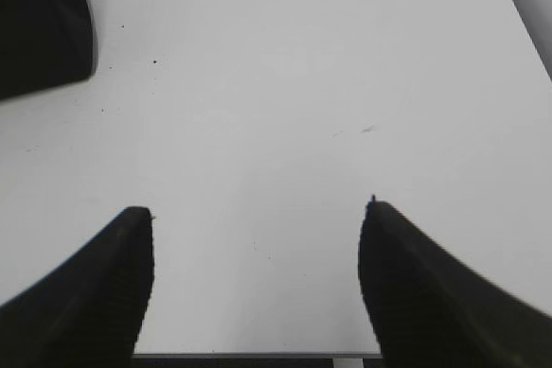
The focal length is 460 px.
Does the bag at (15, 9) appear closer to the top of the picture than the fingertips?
Yes.
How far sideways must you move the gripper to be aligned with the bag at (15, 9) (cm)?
Left: 19.3 cm.
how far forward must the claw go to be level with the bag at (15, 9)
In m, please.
0.300 m.
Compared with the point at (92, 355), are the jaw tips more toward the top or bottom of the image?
Top.
